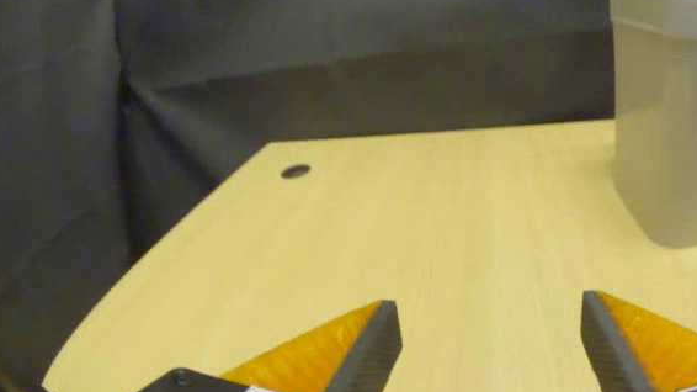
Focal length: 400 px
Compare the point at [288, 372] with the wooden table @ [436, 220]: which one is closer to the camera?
the point at [288, 372]

